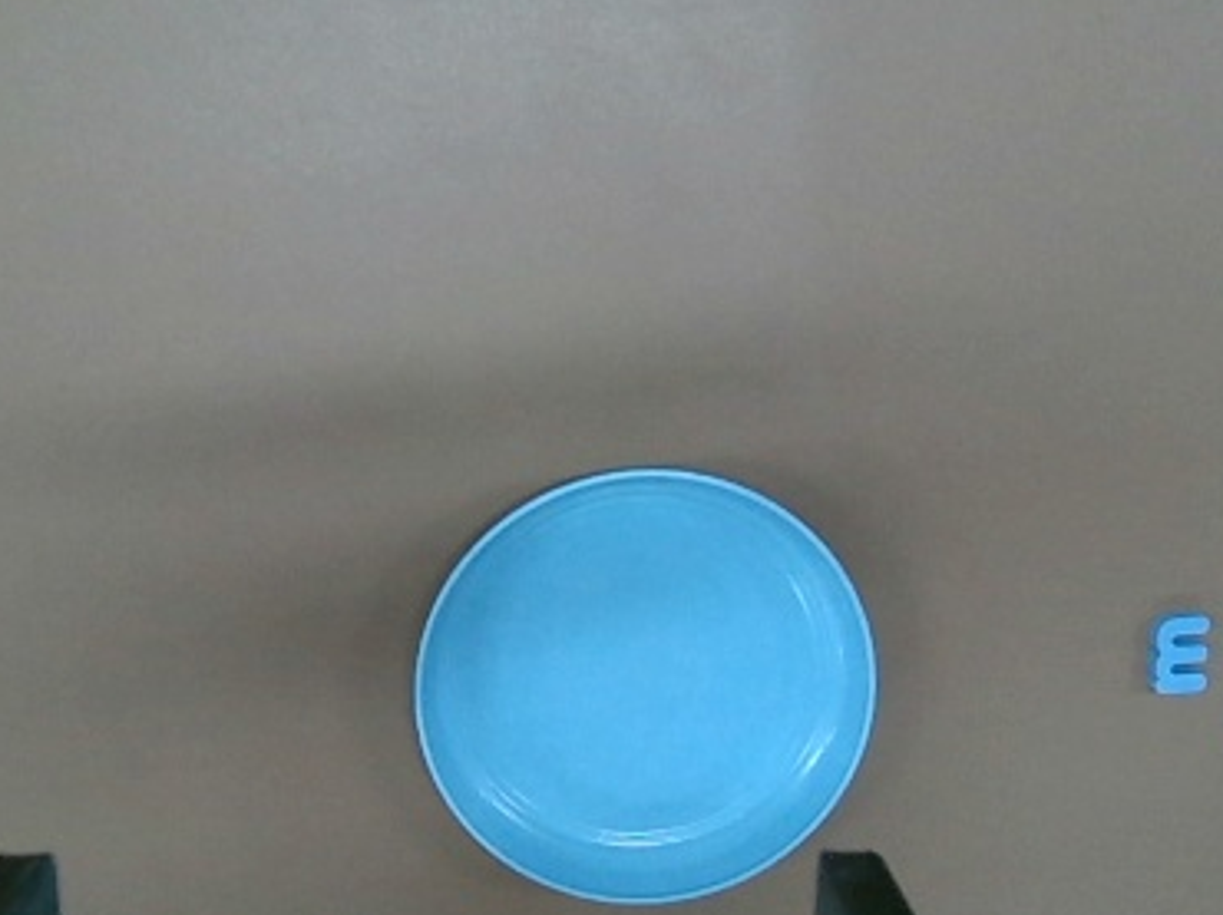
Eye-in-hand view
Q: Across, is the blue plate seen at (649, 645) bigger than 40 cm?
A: no
